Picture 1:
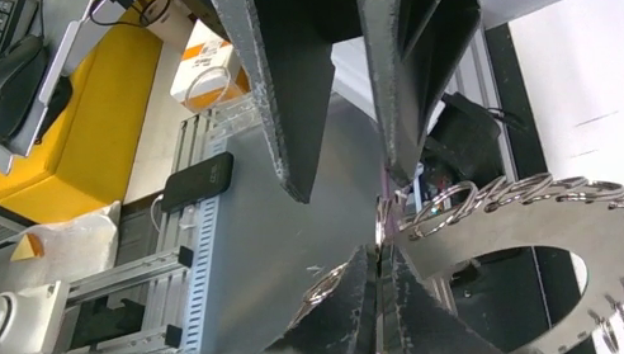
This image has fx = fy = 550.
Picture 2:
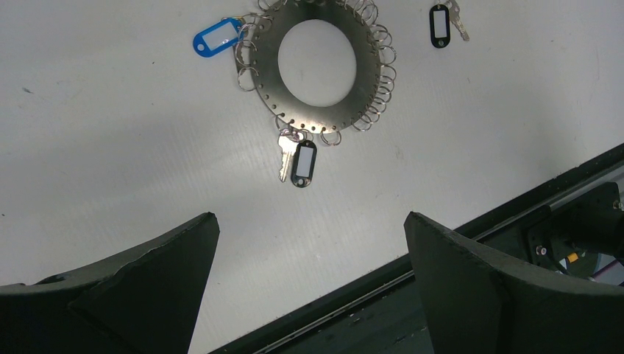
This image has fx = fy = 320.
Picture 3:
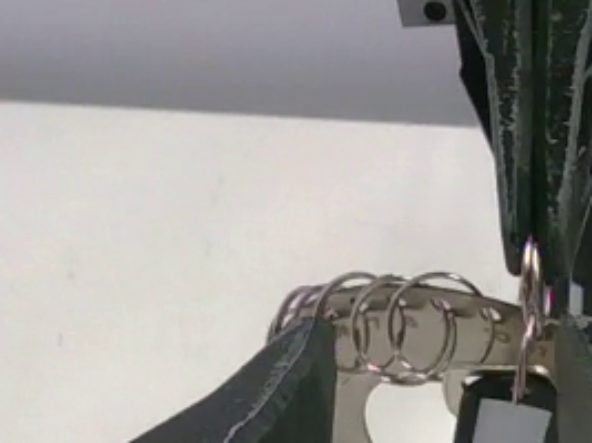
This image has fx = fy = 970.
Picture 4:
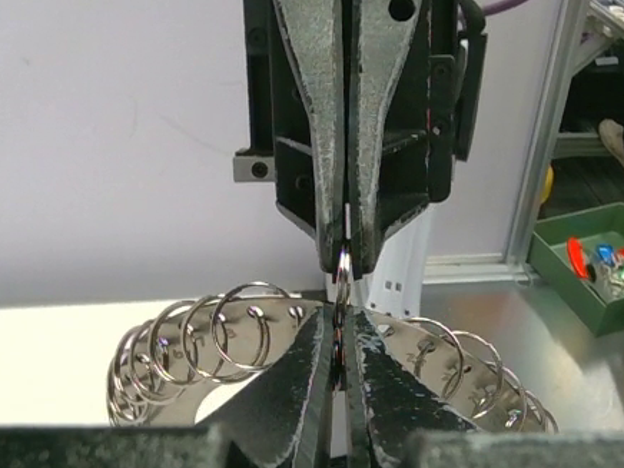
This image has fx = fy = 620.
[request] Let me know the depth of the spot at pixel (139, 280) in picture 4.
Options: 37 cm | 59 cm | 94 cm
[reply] 94 cm
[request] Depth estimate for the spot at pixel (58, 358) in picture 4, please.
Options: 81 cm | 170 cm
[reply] 81 cm
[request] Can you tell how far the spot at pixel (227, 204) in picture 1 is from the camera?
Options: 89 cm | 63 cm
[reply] 89 cm
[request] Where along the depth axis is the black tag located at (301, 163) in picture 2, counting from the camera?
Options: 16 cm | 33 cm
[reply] 33 cm
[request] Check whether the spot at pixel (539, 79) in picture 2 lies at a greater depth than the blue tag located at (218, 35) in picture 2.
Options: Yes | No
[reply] Yes
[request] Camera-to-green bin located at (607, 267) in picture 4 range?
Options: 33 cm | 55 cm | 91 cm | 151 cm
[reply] 91 cm
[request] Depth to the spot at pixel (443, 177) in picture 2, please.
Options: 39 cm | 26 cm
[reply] 39 cm
